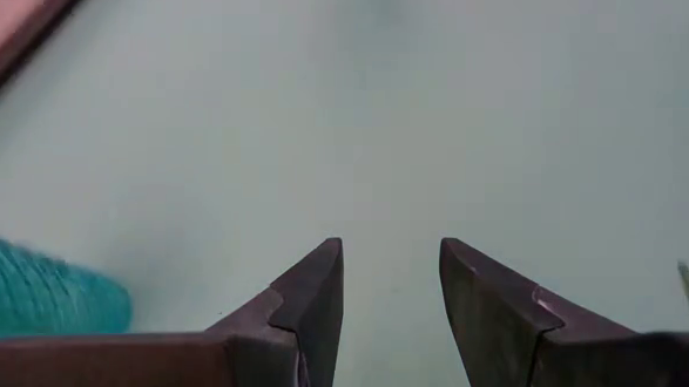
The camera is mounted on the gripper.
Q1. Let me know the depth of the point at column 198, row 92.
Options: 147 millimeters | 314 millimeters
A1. 314 millimeters

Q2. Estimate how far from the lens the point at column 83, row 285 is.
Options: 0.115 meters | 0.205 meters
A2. 0.205 meters

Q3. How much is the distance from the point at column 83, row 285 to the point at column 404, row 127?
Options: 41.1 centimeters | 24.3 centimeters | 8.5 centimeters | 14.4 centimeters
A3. 24.3 centimeters

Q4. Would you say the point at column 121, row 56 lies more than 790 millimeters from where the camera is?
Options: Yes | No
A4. No

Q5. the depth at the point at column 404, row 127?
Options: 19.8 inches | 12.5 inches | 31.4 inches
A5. 12.5 inches

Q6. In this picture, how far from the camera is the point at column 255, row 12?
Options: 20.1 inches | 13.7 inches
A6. 13.7 inches

